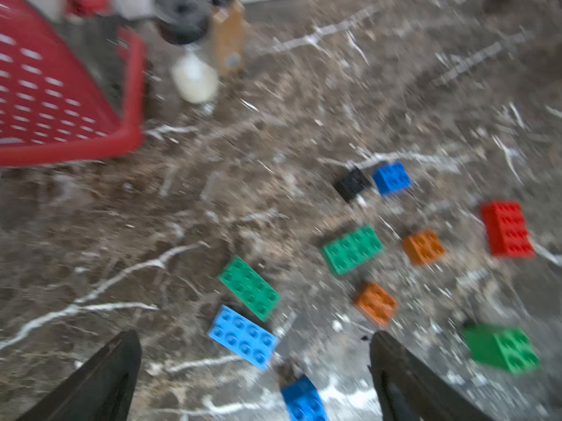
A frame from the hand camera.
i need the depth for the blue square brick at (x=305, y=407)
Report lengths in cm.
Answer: approximately 21.1 cm
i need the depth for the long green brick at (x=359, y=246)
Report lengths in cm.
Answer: approximately 27.4 cm
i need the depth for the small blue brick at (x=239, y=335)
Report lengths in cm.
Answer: approximately 24.1 cm
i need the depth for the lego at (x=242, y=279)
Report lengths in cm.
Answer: approximately 25.7 cm
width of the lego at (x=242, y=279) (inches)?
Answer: approximately 1.2 in
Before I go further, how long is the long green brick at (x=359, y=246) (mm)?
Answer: approximately 66 mm
